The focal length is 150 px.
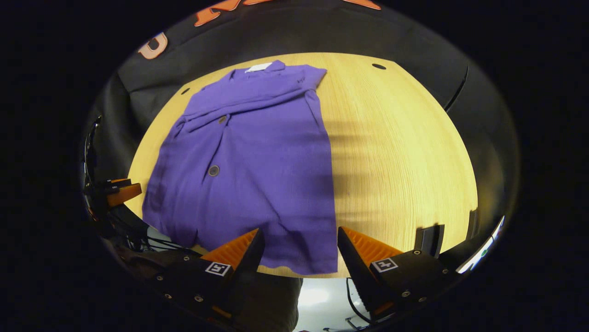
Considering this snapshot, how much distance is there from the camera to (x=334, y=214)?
17.8 cm

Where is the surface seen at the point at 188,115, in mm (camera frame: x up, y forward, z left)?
(171, 300, 294)

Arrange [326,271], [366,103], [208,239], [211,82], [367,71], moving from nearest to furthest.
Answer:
[326,271] < [208,239] < [366,103] < [367,71] < [211,82]

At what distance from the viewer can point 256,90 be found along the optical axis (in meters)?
0.298

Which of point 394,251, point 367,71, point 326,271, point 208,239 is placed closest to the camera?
point 394,251

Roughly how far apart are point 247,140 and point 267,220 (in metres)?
0.150

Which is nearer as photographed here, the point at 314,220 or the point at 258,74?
the point at 314,220

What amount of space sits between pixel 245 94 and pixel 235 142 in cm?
16.1

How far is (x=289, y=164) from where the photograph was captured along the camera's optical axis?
0.697 ft

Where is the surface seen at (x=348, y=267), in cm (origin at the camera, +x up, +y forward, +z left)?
(-9.5, 9.7, -4.6)

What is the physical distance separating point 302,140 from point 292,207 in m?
0.115

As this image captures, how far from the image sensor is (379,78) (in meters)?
0.307

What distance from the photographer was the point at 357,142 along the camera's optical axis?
221 millimetres

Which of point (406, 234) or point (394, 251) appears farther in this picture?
point (406, 234)

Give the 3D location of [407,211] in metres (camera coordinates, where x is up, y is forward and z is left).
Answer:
(-0.068, 0.163, -0.164)

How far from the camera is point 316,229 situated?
0.170m

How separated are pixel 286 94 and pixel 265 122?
82 millimetres

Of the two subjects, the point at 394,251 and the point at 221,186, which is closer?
the point at 394,251

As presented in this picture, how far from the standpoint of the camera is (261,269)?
156 millimetres

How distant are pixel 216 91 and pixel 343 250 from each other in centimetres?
51.0

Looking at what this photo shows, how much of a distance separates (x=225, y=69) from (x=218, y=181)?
2.126ft

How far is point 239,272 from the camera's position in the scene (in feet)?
0.229

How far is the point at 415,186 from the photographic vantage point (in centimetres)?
17.5
